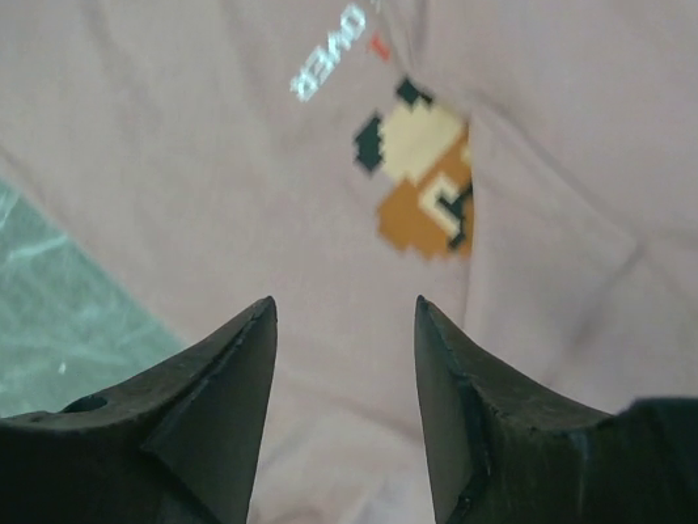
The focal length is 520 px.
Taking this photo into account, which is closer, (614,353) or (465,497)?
(465,497)

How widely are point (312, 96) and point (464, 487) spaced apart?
0.245 meters

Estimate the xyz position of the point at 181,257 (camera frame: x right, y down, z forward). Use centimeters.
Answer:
(-10.4, -0.3, 32.3)

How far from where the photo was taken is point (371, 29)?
0.269 m

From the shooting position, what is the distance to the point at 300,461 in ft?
1.119

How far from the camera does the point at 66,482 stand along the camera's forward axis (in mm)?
53

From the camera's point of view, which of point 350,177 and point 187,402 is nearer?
point 187,402

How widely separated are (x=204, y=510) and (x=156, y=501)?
0.073ft

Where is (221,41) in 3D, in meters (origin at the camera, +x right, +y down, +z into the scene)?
(-0.071, -0.124, 0.286)

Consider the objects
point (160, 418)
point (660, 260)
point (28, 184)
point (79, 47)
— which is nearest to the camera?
point (160, 418)

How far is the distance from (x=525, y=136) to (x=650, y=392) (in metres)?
0.160

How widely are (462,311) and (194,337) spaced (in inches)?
6.71

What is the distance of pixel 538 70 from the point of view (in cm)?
25.9

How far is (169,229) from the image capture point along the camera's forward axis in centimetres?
32.0

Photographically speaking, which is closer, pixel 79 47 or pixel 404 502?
pixel 79 47

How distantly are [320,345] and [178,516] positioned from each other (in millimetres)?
244

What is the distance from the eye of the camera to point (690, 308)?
0.272m

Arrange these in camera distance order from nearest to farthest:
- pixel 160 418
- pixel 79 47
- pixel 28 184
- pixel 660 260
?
pixel 160 418 → pixel 660 260 → pixel 79 47 → pixel 28 184

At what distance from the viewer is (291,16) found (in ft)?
0.905

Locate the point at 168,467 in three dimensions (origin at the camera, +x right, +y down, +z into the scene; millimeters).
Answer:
(-24, 28, 71)

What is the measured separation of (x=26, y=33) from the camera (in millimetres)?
307

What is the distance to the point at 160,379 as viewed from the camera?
0.089 m

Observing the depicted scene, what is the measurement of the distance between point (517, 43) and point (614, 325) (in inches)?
6.33
